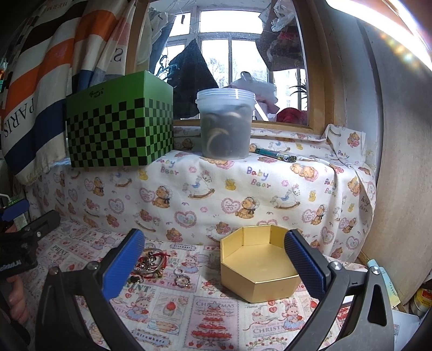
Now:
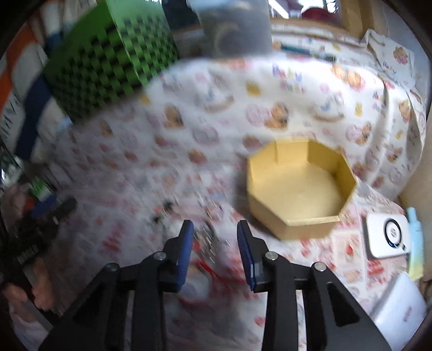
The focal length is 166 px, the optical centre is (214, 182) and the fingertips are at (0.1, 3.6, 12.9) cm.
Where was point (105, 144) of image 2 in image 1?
[92, 200]
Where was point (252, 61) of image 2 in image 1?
[233, 162]
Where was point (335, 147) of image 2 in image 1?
[293, 230]
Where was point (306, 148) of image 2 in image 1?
[268, 231]
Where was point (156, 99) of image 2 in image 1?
[153, 178]
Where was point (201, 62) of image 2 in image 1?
[195, 158]
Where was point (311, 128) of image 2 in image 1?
[273, 216]
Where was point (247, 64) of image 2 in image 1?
[229, 165]
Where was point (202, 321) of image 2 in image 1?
out of view
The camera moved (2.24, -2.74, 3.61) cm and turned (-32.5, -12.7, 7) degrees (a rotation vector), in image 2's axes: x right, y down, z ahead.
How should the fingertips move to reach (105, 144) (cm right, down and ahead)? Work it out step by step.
Same point in image 1: (92, 200)
Lens distortion: large, but it mostly cancels out here
With the camera's turn undone = (92, 200) rotated by (32.5, 12.7, -7) degrees = (132, 117)
Parallax in x = 132 − 105 = 27 px
Pixels from centre = 132 − 214 = -82 px
Depth = (focal length × move right − pixels from centre × move ahead) / parallax = (166 × 2.24 − (-82) × 3.61) / 27 = (371.84 − (-296.02)) / 27 = 667.86 / 27 = 24.7 cm
Right of the camera ≈ -19.8 cm
Down from the camera ≈ -6.9 cm
Offset = (right, down, depth) − fingertips = (-19.8, -6.9, 24.7) − (0.1, 3.6, 12.9) = (-19.9, -10.5, 11.8) cm
If I closed now, would that point be between the fingertips? no
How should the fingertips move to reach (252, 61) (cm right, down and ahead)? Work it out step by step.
Same point in image 1: (233, 162)
Lens distortion: too large to triangulate
Depth ≈ 13.1 cm
Right of the camera ≈ 3.8 cm
Down from the camera ≈ -12.2 cm
Offset = (right, down, depth) − fingertips = (3.8, -12.2, 13.1) − (0.1, 3.6, 12.9) = (3.7, -15.8, 0.2) cm
If I closed now, would that point be between the fingertips? no
